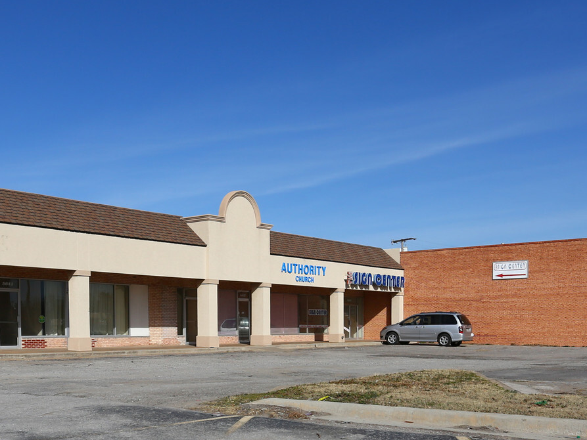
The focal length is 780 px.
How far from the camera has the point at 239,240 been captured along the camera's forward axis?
35597mm

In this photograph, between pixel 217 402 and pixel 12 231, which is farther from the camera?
pixel 12 231

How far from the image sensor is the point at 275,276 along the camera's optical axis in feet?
125

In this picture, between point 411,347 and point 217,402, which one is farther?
point 411,347

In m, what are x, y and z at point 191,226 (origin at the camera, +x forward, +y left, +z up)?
(34.14, 4.54, -0.34)

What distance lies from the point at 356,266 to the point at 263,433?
34662 mm

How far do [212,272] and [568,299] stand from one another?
1936 cm

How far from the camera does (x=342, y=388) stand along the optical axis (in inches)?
560

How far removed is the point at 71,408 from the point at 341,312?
32308 mm

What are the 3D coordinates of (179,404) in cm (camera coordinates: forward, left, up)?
(1209, 181, -294)

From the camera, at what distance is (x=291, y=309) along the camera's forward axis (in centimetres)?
4301

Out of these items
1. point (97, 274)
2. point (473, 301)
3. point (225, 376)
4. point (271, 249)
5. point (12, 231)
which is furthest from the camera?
point (473, 301)

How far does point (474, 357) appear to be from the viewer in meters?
28.4

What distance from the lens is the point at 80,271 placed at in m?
27.7

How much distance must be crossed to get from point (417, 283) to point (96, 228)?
24.1 meters

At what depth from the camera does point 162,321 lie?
34.5 meters

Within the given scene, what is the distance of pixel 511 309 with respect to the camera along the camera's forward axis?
142 feet

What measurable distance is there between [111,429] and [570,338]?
119 feet

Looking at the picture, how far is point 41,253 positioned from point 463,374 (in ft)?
49.1

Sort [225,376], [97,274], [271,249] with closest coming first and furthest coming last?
[225,376], [97,274], [271,249]

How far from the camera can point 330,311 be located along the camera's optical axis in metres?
43.9

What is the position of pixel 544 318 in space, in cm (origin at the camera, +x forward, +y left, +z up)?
(4247, -1302, -528)

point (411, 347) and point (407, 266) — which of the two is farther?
point (407, 266)
